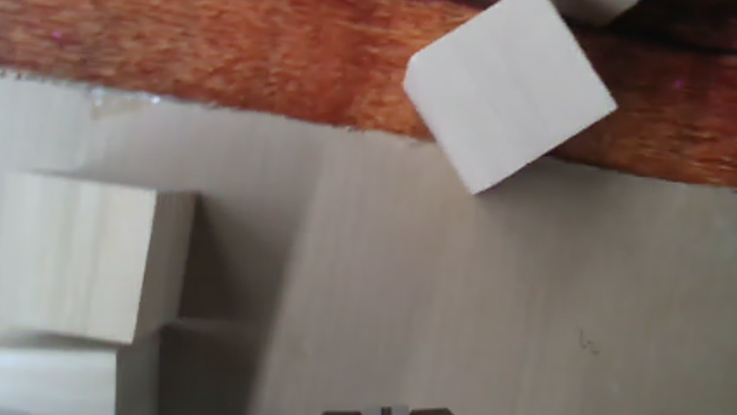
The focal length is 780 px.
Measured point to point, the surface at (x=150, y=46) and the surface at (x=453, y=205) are 6.3 inches apart.
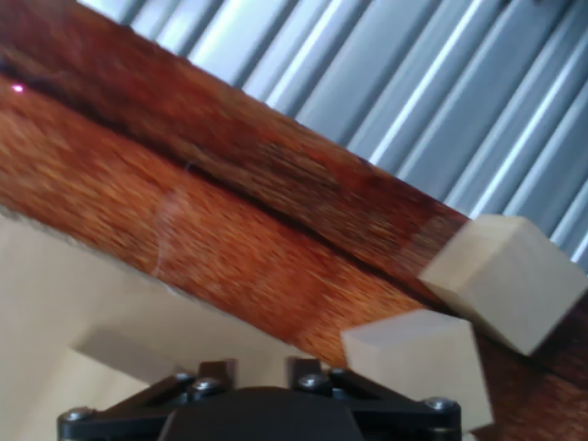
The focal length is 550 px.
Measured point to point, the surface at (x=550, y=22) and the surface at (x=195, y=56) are 9.6 inches apart.
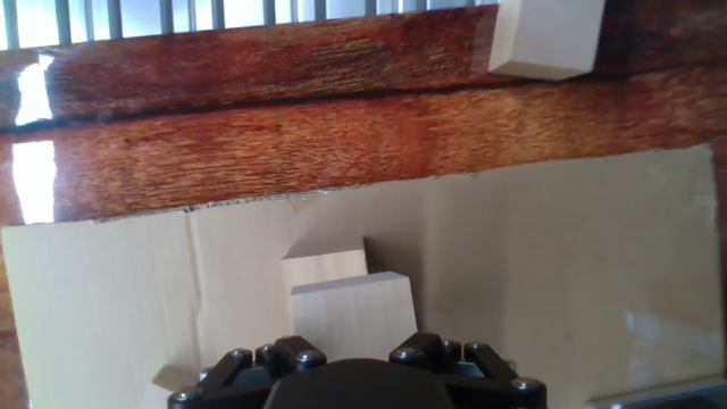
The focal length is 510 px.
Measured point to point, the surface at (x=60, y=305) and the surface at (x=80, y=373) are 2.3 inches apart.
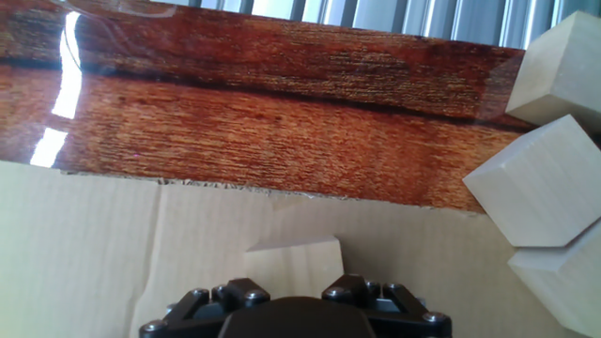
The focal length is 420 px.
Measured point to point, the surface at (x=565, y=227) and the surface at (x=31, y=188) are 14.3 inches apart.
